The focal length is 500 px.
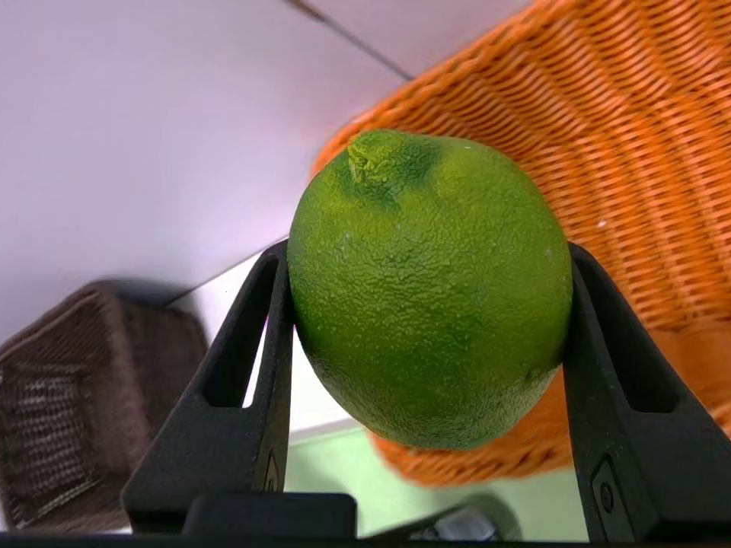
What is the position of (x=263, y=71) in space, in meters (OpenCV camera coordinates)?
(-0.046, -0.092, 0.226)

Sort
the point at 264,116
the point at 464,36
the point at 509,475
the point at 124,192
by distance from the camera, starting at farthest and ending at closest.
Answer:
the point at 124,192 → the point at 264,116 → the point at 464,36 → the point at 509,475

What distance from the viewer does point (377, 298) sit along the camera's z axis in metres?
0.093

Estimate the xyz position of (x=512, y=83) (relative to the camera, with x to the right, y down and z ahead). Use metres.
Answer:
(0.075, -0.097, 0.249)

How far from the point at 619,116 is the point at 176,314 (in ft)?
1.300

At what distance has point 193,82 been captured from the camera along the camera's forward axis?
22.1 centimetres

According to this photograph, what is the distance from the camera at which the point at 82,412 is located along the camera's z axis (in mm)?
596

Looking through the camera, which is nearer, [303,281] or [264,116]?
[303,281]

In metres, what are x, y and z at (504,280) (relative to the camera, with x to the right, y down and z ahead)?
(0.026, 0.001, 0.092)

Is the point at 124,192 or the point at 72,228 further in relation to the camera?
the point at 72,228

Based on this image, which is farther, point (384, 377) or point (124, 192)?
point (124, 192)

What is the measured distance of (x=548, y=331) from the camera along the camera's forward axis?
9.8cm

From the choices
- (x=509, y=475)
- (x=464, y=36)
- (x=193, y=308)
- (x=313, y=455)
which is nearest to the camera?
(x=509, y=475)

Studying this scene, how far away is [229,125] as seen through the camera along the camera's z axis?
259 millimetres

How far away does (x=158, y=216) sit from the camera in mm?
336

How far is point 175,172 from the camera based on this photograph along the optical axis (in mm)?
288

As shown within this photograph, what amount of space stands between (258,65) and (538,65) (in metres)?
0.134

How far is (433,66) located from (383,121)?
38mm

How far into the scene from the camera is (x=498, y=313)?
91mm

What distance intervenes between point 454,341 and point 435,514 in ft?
0.932

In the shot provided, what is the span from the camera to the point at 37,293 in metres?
0.413

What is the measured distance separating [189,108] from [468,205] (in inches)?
7.48

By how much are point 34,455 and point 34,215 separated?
39.0 centimetres
